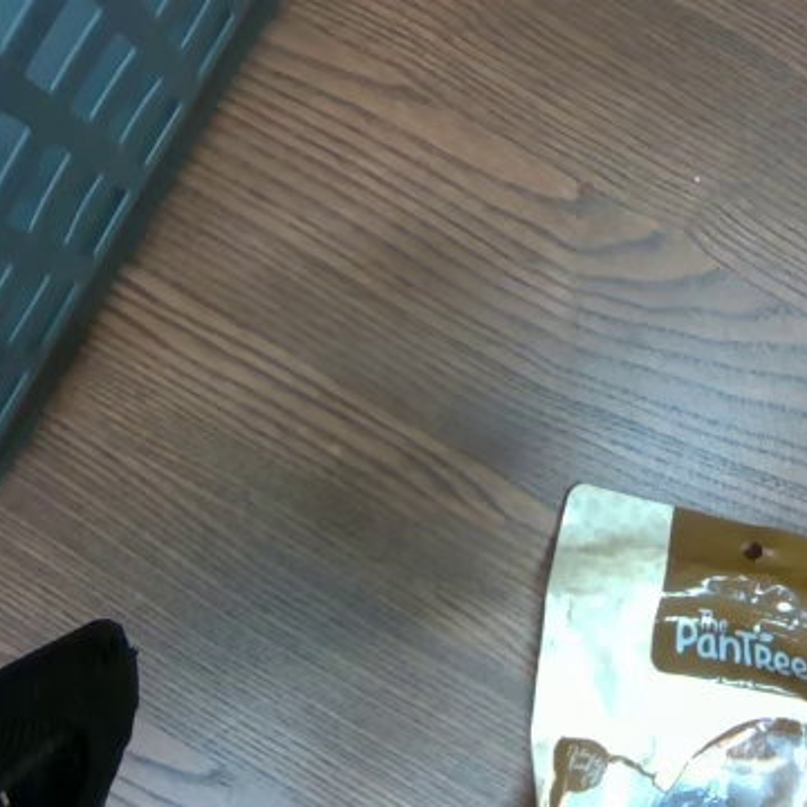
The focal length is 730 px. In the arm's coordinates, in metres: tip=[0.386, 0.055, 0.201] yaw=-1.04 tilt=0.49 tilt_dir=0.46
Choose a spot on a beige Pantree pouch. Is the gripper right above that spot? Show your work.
Beige Pantree pouch: pixel (731, 628)
Going straight down, the gripper lands at: (481, 502)
Error right in the image: about 0.097 m
Error up in the image: about -0.046 m
Image right, in the arm's axes = (cos(yaw), sin(yaw)) = (cos(-1.04), sin(-1.04)) = (0.506, -0.862)
Image up, in the arm's axes = (-sin(yaw), cos(yaw)) = (0.862, 0.506)
Move = error right * image right + error up * image up = 0.097 * (0.506, -0.862) + (-0.046) * (0.862, 0.506) = (0.009, -0.107) m
Target = tip + move = (0.386, 0.055) + (0.009, -0.107) = (0.395, -0.052) m
Distance to move = sqrt(0.009^2 + (-0.107)^2) = 0.107 m
Lined up (within 0.02 m)? 0.107 >= 0.02, so no
